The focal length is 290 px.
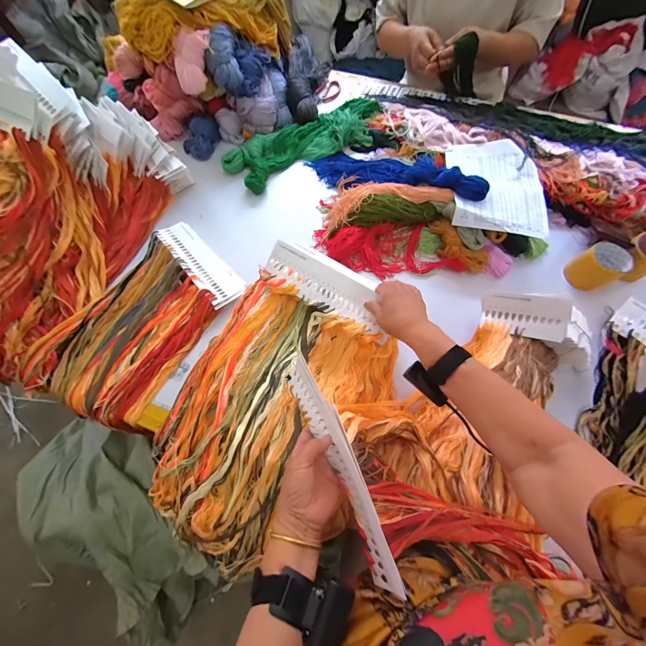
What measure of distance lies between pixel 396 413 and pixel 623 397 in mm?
450

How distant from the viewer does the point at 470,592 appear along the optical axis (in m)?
0.231

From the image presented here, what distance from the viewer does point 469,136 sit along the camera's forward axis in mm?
769

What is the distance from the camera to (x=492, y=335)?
0.544 meters

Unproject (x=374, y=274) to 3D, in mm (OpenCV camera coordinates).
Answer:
(124, -119, 698)

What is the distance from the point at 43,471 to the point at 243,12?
1.448m

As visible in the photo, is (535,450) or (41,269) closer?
(535,450)

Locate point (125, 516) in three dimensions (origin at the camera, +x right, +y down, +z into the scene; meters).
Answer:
(-0.577, 0.564, 0.838)

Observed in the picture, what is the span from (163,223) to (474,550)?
940 millimetres

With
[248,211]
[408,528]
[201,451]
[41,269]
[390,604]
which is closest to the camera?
[390,604]

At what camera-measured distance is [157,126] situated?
85.5 centimetres

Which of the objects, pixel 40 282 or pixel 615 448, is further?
pixel 40 282

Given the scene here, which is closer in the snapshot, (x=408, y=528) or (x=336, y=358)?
(x=408, y=528)

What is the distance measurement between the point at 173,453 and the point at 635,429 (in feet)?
2.659

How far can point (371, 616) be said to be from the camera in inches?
11.61

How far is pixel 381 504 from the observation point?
1.294 ft

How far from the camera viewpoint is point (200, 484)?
45.0 cm

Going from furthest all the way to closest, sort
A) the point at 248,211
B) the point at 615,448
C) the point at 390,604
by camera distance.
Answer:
the point at 248,211, the point at 615,448, the point at 390,604

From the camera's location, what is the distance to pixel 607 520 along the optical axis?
0.732 ft

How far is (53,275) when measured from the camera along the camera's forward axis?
0.619 meters

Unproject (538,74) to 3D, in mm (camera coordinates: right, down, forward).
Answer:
(1428, -1645, 1900)

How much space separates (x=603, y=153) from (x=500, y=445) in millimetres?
916

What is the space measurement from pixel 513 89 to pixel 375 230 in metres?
2.306
